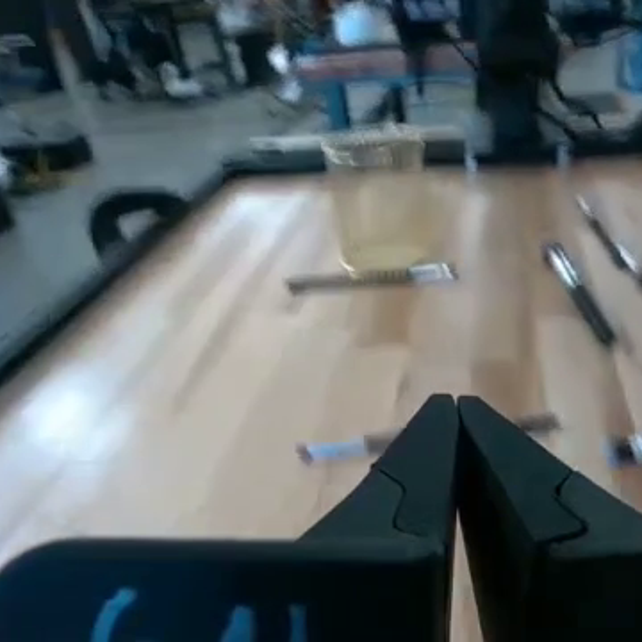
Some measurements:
1. In the wrist cam view, is the cup up or down from where the gripper points, and by how much? Roughly is fine. Say it as you would aloud.
up: two centimetres
2. Project the fingertip-to-cup vector onto the approach axis: how long is it? Roughly is fine. Say it as you would aloud.
thirty-nine centimetres
3. How much left-right adjustment before the fingers are lined up with the cup? Roughly is fine. Say it as you would aloud.
left: four centimetres
